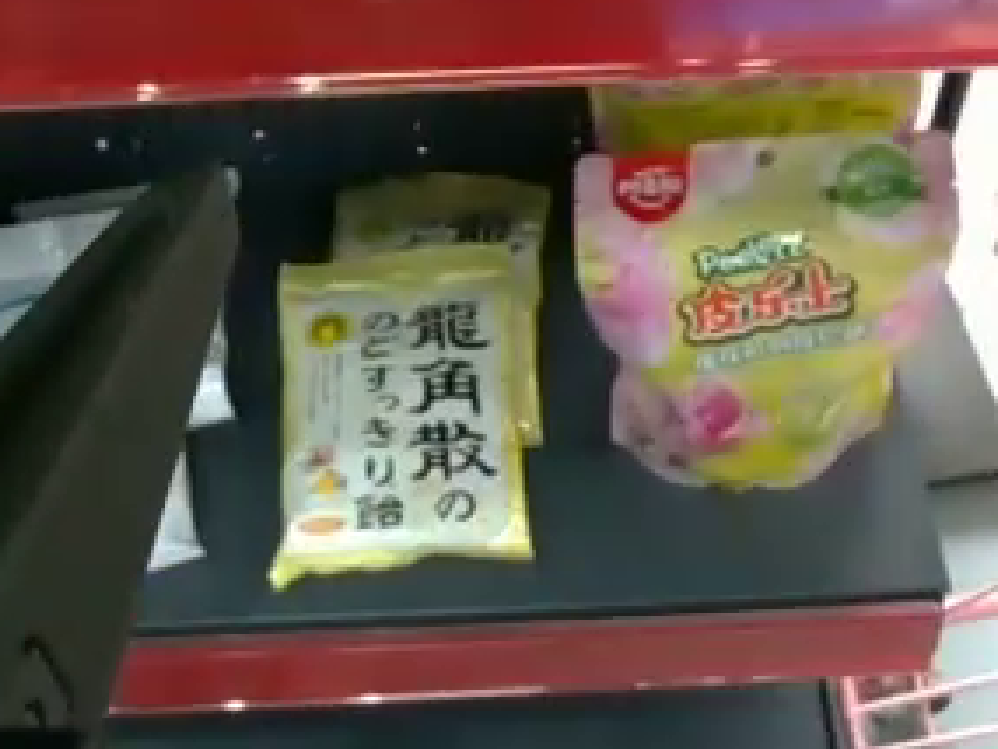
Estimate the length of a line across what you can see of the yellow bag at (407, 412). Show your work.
Physical span ≈ 11.8 cm
Edge pixels: (286, 420), (510, 407)
Span in the image = √((510 - 286)² + (420 - 407)²) = 224 px
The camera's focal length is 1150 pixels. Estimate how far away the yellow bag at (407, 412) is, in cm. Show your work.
Distance from the camera = focal length × physical span / span in the image = 1150 × 11.8 / 224 = 60.6 cm
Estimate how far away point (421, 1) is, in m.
0.250
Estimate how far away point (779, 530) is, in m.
0.590
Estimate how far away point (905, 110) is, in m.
0.578
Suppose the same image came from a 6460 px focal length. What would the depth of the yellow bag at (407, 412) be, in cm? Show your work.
Distance from the camera = focal length × physical span / span in the image = 6460 × 11.8 / 224 = 340.3 cm
